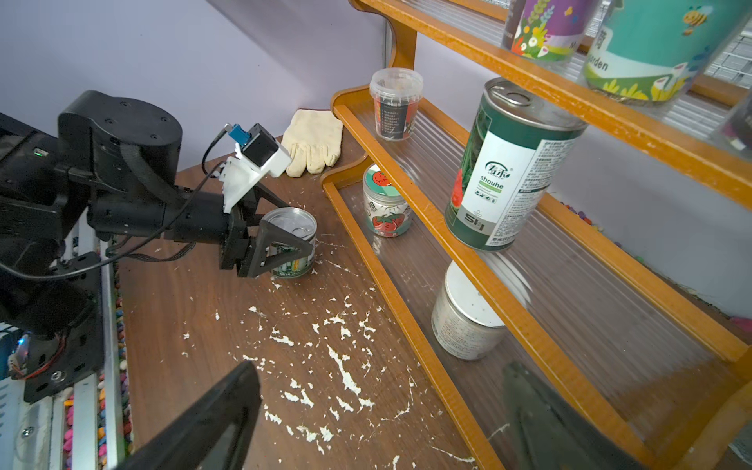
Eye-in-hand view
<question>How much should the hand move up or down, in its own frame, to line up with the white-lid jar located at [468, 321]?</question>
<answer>Down by 106 mm.</answer>
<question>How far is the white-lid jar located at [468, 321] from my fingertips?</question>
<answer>193 mm.</answer>
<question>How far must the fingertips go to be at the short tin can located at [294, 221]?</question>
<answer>307 mm.</answer>
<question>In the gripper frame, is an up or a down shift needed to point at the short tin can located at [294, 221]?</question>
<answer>Down.</answer>
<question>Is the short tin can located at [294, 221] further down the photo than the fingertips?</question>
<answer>No.</answer>
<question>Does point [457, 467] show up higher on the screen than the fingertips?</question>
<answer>No.</answer>
